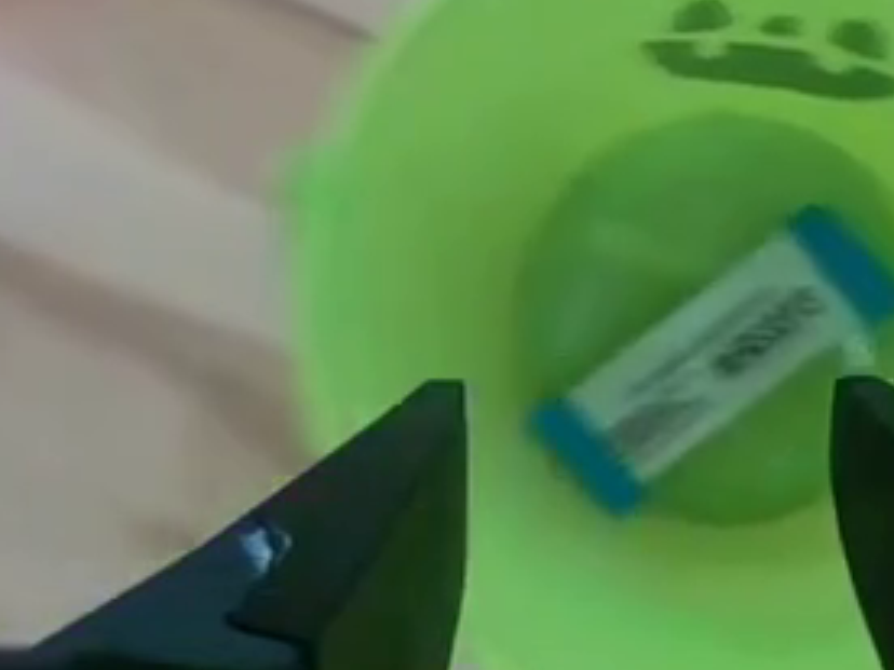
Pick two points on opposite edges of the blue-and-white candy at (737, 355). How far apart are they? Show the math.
Real size: about 9.3 cm
Edge pixels: (573, 477), (873, 256)
Size in the image = sqrt((873 - 573)^2 + (477 - 256)^2) = 373 px
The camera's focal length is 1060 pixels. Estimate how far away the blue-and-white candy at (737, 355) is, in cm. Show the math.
Distance = focal length * real size / size in the image = 1060 * 9.3 / 373 = 26.4 cm
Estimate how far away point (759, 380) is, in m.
0.264
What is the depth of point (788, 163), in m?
0.271
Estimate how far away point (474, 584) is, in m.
0.175
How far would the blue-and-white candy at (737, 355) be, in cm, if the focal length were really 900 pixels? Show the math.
Distance = focal length * real size / size in the image = 900 * 9.3 / 373 = 22.4 cm
